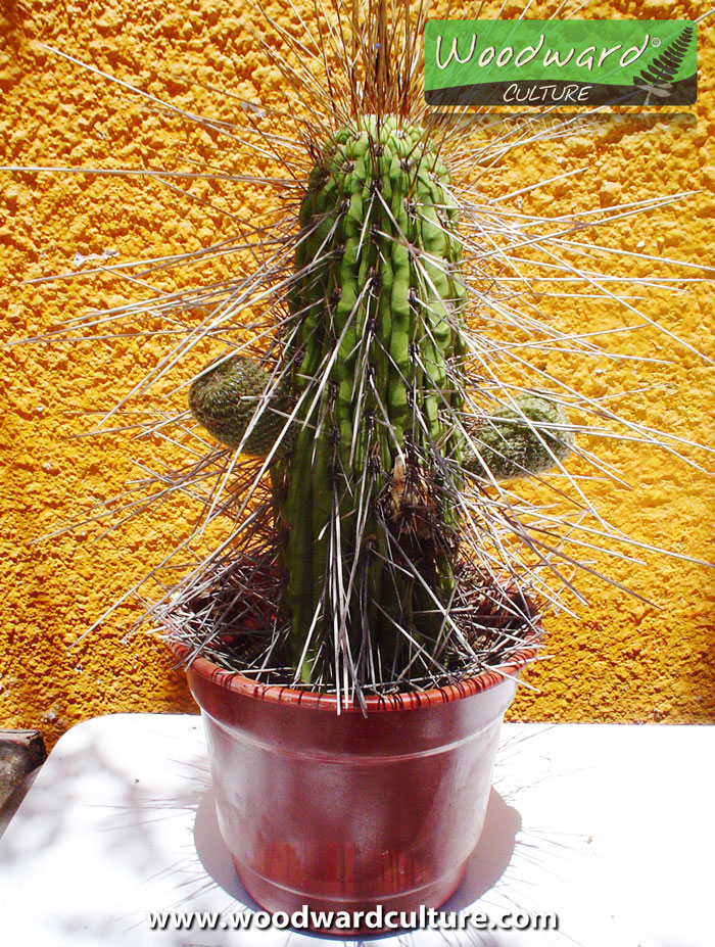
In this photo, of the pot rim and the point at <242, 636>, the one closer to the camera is the pot rim.
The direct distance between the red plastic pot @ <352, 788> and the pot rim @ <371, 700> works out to 5.9cm.
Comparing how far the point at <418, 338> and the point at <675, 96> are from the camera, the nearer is the point at <418, 338>.
